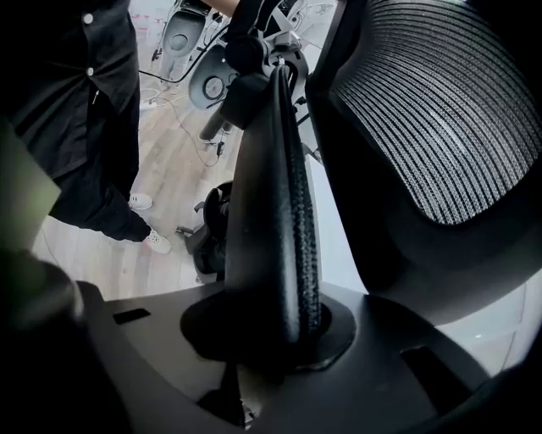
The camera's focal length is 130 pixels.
Which would the camera see as farther away: point (x=159, y=242) or point (x=194, y=141)?
A) point (x=194, y=141)
B) point (x=159, y=242)
A)
how far point (x=168, y=263) from point (x=205, y=118)
A) 134.8 cm
B) 13.5 cm
C) 29.0 cm
D) 62.5 cm
A)
Tell me how far into the scene point (x=178, y=177) sits, measured from the camera.
A) 179.3 cm
B) 269.5 cm
C) 79.3 cm
D) 119.3 cm
C)
Measure how far point (x=172, y=169) and point (x=194, y=141) are from each other.
A) 103.4 cm
B) 59.5 cm
C) 19.7 cm
D) 34.2 cm
D)
Report the point-to-point distance between point (x=169, y=204) and point (x=178, y=177).
A) 34.7 cm
B) 21.6 cm
B)
Does point (x=205, y=118) fall at a range of less than 55 cm from the camera?
A) No
B) Yes
A)
